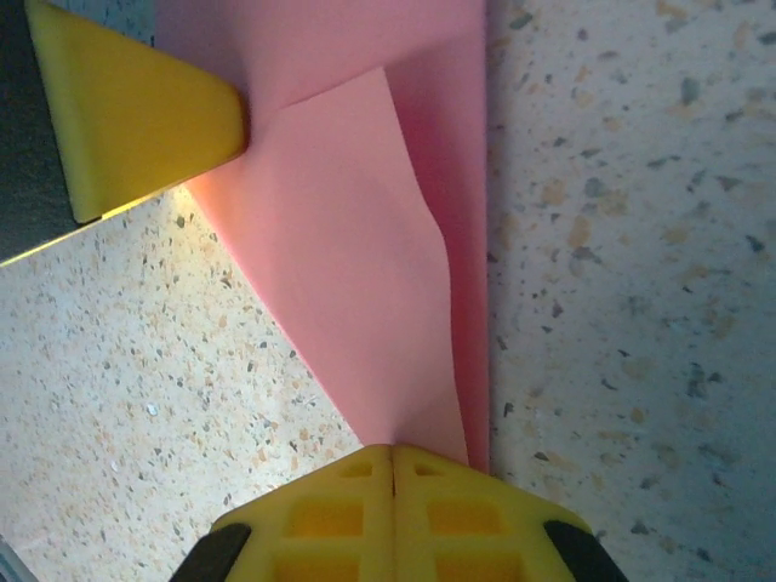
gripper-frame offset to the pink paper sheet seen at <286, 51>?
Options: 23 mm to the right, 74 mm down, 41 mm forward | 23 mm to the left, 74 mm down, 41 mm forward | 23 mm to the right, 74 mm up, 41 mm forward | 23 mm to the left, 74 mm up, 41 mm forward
23 mm to the left, 74 mm up, 41 mm forward
